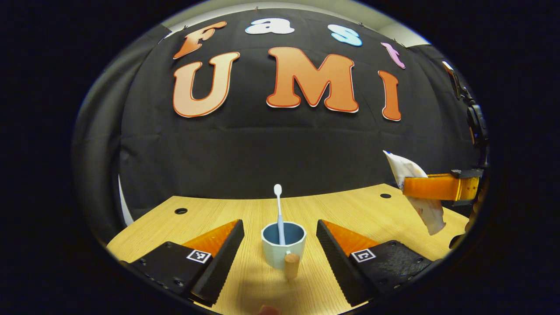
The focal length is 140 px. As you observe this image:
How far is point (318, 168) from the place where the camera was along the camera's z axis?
59.1 cm

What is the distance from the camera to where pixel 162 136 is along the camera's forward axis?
45.9 cm

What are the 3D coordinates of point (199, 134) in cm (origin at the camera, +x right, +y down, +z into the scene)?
(-31.9, -11.7, 48.6)

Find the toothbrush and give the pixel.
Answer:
[278, 213]

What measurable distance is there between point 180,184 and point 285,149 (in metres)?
0.52

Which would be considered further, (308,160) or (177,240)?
(308,160)

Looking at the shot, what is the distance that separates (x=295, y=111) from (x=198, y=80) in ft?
1.45

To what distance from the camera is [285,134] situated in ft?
1.75

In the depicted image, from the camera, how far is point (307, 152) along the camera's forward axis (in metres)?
0.56

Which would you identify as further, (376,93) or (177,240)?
(376,93)

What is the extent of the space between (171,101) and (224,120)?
0.30 metres

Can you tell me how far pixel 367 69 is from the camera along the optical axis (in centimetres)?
50.1

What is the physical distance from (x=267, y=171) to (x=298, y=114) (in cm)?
28.6

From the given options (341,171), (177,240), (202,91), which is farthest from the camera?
(341,171)

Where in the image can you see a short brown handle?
[291, 265]

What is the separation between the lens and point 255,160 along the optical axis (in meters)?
0.54

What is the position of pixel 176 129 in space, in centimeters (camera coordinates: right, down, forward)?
(-44.1, -15.0, 46.4)

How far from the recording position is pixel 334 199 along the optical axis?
21.99 inches

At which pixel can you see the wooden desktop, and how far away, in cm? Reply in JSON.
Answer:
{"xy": [245, 210], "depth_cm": 48.5}

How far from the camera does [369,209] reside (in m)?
0.42

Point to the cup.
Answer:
(283, 244)
